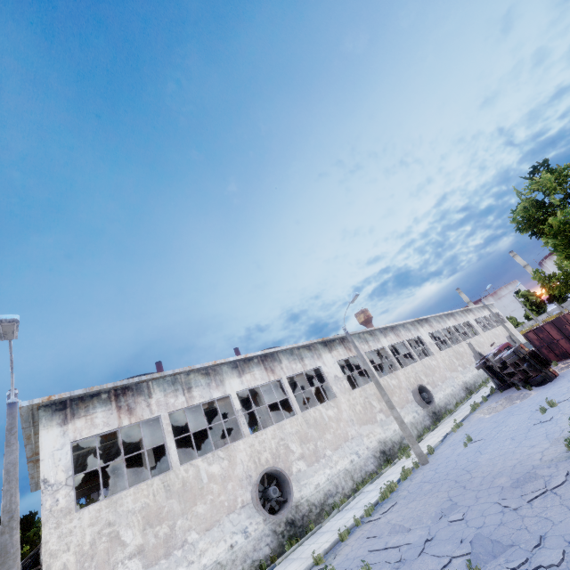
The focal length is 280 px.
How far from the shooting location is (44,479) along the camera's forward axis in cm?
1117

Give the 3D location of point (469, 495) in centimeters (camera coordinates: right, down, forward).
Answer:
(637, 726, 983)

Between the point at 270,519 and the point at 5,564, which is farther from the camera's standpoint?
the point at 270,519

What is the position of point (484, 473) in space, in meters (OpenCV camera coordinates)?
(7.65, 7.24, 10.95)

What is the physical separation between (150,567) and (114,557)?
4.82ft

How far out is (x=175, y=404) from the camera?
50.5 ft

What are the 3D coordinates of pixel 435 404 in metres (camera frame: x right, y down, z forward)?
(13.78, 11.00, 26.17)

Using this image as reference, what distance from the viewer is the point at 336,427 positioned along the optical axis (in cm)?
1984

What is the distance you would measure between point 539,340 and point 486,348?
63.9ft

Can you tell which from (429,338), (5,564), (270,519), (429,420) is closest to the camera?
(5,564)

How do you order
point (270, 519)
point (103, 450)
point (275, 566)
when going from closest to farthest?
point (275, 566)
point (270, 519)
point (103, 450)

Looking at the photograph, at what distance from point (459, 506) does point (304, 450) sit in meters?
9.70

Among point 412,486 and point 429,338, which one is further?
point 429,338

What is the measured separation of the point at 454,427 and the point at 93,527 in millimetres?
21416

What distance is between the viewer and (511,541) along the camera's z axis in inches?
263

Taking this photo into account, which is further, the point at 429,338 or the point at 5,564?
the point at 429,338

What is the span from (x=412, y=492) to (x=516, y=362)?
15.2 m

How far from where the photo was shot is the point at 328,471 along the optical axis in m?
17.5

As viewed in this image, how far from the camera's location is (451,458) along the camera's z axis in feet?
48.2

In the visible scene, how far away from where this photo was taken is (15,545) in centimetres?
714

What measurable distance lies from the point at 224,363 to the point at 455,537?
44.9 ft

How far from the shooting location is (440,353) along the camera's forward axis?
113ft

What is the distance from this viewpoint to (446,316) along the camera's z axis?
42.6 metres
